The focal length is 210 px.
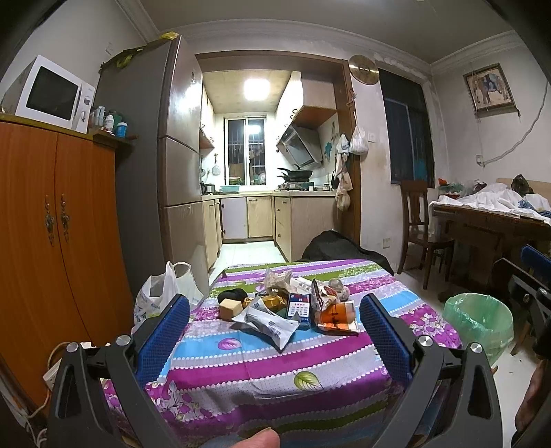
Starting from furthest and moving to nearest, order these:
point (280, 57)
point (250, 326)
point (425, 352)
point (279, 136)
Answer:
point (279, 136), point (280, 57), point (250, 326), point (425, 352)

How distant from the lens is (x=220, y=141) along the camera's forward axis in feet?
11.486

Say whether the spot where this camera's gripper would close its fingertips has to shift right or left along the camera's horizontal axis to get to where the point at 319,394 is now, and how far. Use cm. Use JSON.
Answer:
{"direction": "right", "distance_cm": 7.0}

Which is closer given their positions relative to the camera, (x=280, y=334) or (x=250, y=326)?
(x=280, y=334)

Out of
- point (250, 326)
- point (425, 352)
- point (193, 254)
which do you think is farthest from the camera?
point (193, 254)

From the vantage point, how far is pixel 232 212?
3365mm

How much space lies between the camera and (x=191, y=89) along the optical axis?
106.1 centimetres

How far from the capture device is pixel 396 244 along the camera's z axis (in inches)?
72.95

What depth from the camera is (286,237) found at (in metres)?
2.303

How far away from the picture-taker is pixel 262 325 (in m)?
0.389

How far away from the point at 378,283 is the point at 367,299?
564 mm

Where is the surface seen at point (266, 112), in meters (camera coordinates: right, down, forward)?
(-0.151, -2.281, 3.459)

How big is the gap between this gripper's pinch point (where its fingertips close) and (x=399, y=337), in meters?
0.081

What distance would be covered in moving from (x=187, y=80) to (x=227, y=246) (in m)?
2.568

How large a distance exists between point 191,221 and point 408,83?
2770 millimetres

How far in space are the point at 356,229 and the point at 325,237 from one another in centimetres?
29.5

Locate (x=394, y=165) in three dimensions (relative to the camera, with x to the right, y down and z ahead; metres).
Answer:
(1.166, -0.681, 1.748)

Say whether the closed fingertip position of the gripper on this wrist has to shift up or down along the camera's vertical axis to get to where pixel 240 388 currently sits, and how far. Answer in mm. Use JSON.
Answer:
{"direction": "down", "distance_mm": 200}

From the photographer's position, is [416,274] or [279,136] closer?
[416,274]

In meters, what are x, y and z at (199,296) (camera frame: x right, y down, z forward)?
(-0.375, 0.309, 0.985)

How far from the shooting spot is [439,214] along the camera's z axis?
0.978 metres

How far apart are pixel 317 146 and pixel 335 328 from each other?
2.502 m

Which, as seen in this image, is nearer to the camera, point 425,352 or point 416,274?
point 425,352

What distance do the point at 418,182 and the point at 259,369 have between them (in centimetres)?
219.2

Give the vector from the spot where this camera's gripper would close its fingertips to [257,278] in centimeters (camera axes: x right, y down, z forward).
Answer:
(-5.8, 10.8, 55.4)

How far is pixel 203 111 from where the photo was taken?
241.0cm

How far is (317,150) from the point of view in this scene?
248.5 centimetres
